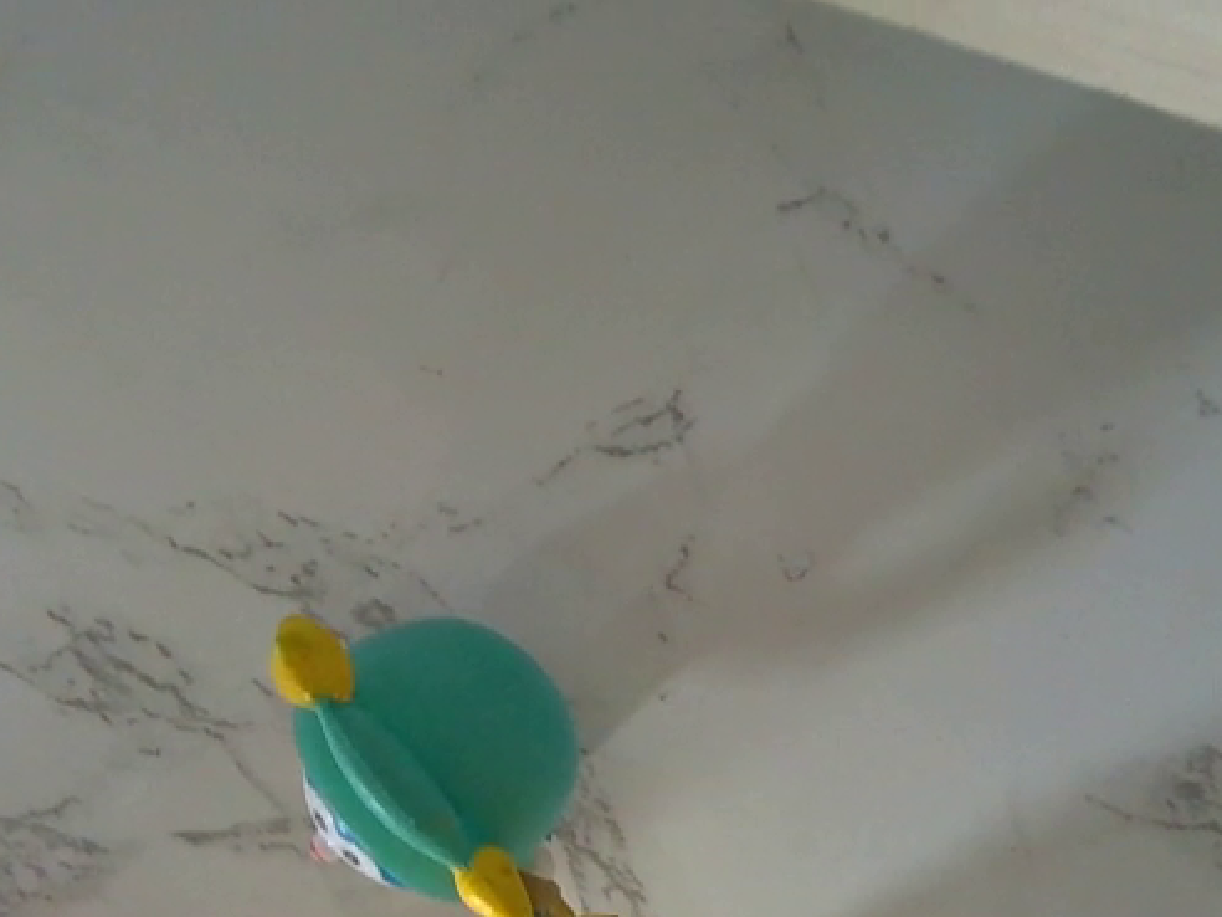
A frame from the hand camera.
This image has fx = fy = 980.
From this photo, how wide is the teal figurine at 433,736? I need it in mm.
26 mm
